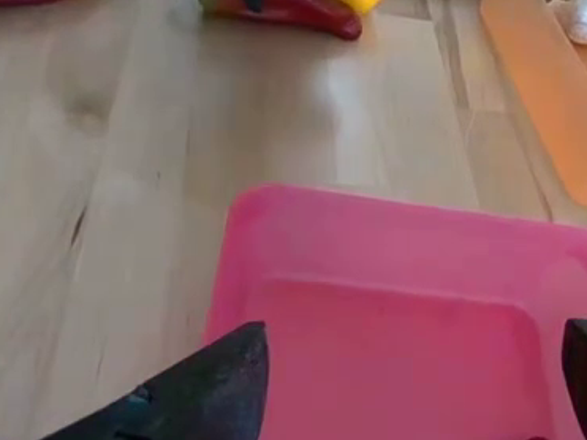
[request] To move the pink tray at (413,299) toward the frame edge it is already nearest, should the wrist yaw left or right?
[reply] left
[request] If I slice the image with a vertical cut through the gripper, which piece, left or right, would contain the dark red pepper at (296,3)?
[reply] left
